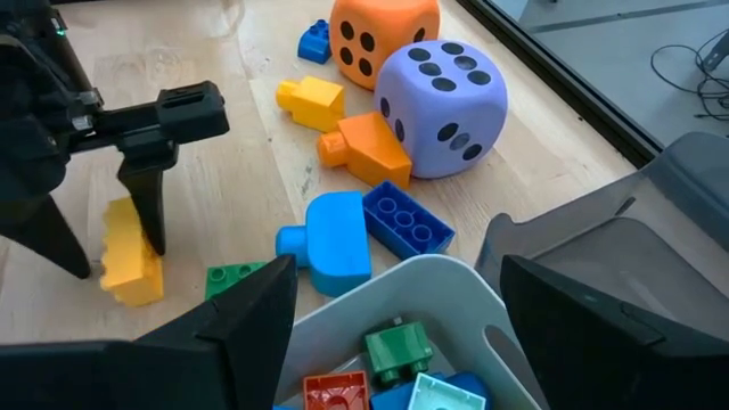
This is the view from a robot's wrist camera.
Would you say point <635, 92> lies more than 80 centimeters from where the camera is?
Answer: yes
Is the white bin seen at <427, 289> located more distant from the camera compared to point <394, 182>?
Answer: no
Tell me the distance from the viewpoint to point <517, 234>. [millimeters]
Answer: around 214 millimeters
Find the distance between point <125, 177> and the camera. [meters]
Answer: around 0.207 meters
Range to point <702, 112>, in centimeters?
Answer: around 181.1 centimeters
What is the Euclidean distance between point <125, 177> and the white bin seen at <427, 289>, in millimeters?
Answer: around 178 millimeters
